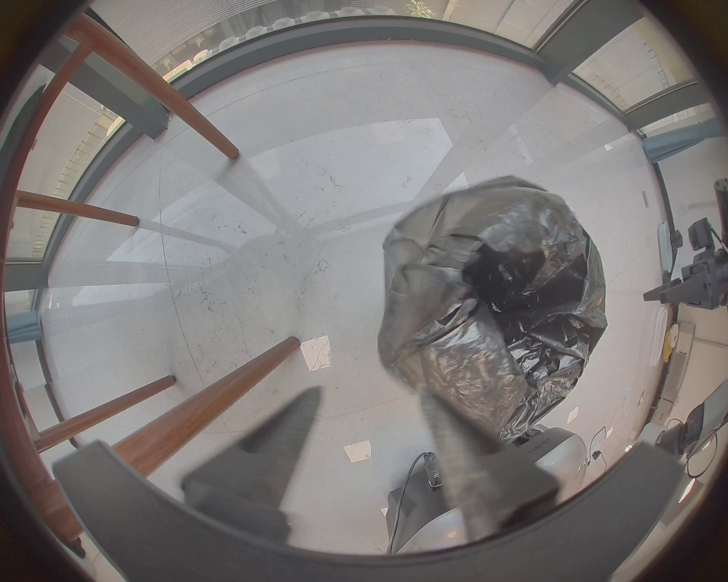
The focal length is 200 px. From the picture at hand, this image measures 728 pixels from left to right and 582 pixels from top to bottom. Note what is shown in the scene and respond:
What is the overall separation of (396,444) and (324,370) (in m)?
0.261

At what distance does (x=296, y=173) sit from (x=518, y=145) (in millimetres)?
577

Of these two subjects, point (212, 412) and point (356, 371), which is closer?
point (212, 412)

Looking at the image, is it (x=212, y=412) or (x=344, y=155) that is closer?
(x=212, y=412)

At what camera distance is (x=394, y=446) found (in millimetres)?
395

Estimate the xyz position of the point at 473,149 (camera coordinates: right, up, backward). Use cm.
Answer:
(25.6, 33.3, -36.2)

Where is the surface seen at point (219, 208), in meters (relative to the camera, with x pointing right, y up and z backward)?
(-0.306, 0.174, -0.339)

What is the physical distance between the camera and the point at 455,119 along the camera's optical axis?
35.5 centimetres

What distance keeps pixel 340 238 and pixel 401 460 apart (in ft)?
1.795

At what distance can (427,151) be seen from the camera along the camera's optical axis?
35.7 centimetres

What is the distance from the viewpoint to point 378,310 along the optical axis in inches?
14.64

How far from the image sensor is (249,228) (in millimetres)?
347

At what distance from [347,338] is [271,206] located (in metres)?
0.299

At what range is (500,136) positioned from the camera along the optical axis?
1.191ft

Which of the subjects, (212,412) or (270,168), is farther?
(270,168)

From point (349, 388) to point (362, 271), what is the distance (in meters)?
0.240

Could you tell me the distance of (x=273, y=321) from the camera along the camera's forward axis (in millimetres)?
362

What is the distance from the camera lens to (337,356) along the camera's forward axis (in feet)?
1.226

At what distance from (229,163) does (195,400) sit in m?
0.456

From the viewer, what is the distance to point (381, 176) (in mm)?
356

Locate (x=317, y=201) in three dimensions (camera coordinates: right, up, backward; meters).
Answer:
(-0.090, 0.171, -0.352)
